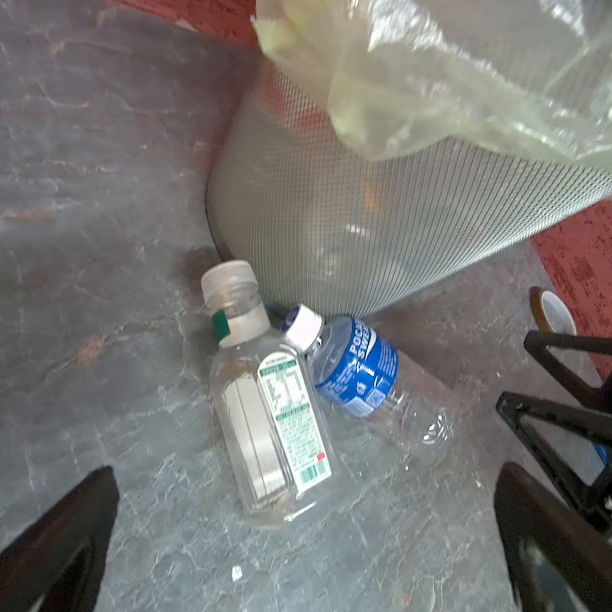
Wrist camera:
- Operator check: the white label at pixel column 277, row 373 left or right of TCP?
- left
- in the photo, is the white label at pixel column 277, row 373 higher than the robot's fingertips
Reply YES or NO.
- YES
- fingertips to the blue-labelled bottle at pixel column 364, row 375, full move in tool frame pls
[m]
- 0.047 m right, 0.109 m down and 0.163 m forward
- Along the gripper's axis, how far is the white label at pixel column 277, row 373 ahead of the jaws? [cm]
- 13.3 cm
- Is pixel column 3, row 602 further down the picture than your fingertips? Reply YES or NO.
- YES
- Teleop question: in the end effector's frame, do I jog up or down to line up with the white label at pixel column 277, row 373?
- down
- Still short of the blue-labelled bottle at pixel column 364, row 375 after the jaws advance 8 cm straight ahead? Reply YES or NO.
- YES
